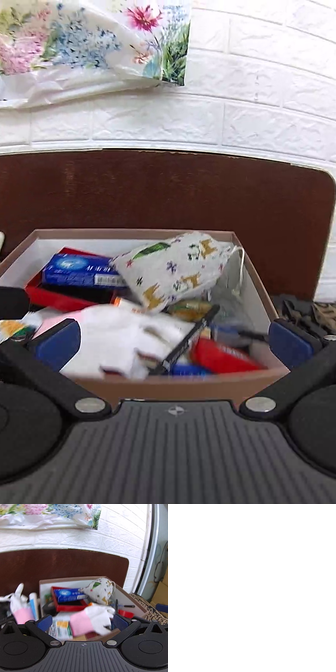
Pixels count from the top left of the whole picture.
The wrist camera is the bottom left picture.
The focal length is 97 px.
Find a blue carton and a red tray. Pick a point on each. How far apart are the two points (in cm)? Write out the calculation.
Blue carton: pixel (68, 595), depth: about 30.7 cm
Red tray: pixel (71, 606), depth: about 27.5 cm
Offset in the image plane: about 3.1 cm
Depth offset = 30.7 - 27.5 = 3.2 cm
Straight-line distance = sqrt(offset in the image plane^2 + depth offset^2) = sqrt(3.1^2 + 3.2^2) = 4.5 cm
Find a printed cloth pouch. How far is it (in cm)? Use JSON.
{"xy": [100, 590], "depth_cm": 31.3}
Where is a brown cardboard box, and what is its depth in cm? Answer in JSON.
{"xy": [74, 579], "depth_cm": 39.2}
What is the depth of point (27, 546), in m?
0.284
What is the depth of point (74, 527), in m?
0.309
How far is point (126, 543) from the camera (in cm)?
48.2
